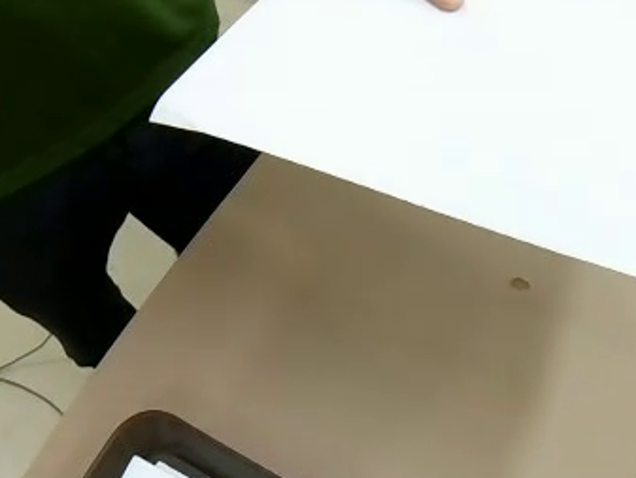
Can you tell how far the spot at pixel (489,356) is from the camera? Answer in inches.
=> From the lens, the spot at pixel (489,356) is about 19.4 in away.
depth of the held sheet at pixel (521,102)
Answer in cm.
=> The held sheet at pixel (521,102) sits 32.7 cm from the camera.
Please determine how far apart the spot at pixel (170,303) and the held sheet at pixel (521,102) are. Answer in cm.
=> The real-world distance between the spot at pixel (170,303) and the held sheet at pixel (521,102) is approximately 29.4 cm.
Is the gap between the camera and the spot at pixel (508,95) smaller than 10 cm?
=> no
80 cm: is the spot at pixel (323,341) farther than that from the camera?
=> no
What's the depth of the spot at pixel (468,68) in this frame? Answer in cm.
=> Looking through the camera, the spot at pixel (468,68) is about 35.1 cm away.
